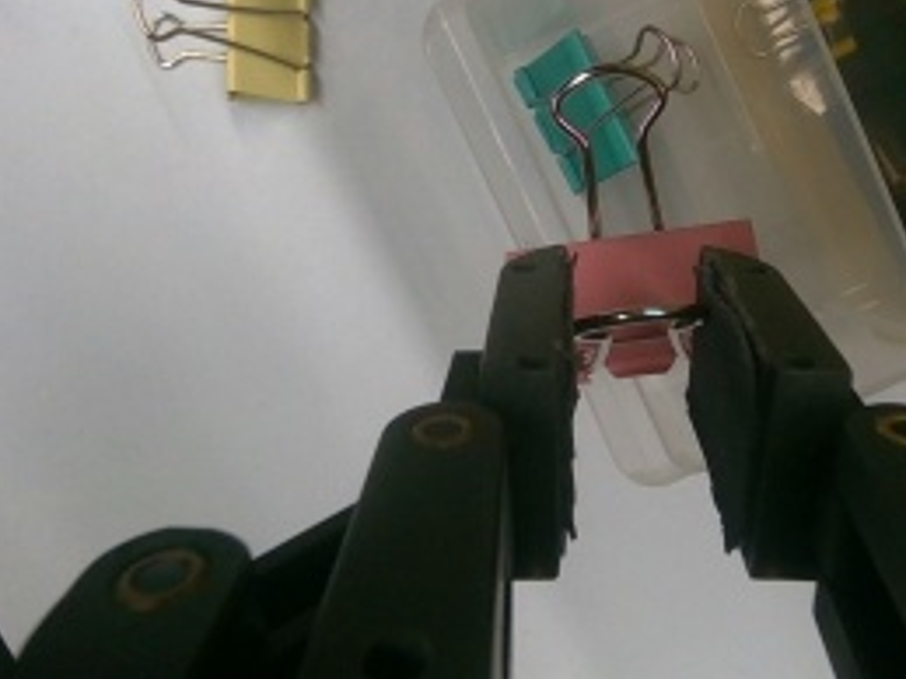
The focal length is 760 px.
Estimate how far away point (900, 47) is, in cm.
24.7
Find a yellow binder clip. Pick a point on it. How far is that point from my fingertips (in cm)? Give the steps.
Where the fingertips would meet: pixel (631, 352), depth: about 11.2 cm
Yellow binder clip: pixel (260, 36), depth: about 24.2 cm
Forward = object depth - fingertip depth = 24.2 - 11.2 = 13.0 cm
Right of the fingertips: about -10.8 cm
Down from the fingertips: about -9.1 cm
Distance = sqrt(forward^2 + right^2 + down^2) = sqrt(13.0^2 + (-10.8)^2 + (-9.1)^2) = 19.2 cm
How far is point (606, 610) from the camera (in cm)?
27.8
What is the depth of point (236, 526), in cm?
27.1
